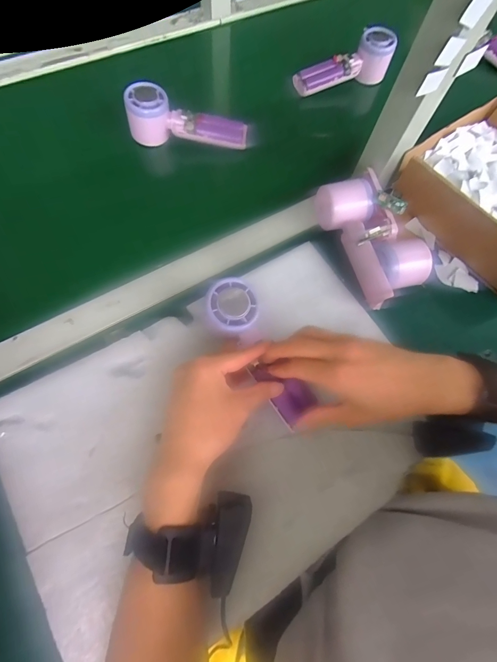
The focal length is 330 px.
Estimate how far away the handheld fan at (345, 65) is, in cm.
52.6
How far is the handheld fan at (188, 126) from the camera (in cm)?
45.3
